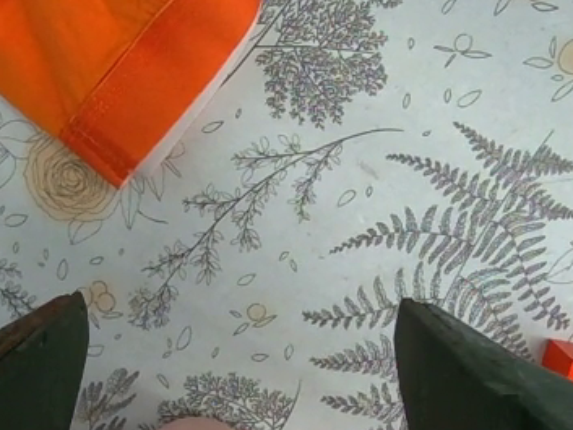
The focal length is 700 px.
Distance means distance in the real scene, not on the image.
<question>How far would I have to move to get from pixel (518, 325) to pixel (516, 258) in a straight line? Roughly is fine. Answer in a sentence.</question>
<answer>It's about 3 cm.</answer>
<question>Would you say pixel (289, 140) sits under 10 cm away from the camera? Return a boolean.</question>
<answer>false</answer>
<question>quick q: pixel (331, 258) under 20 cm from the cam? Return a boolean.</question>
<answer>false</answer>
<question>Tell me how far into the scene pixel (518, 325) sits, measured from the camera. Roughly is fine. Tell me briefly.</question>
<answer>Roughly 28 cm.</answer>
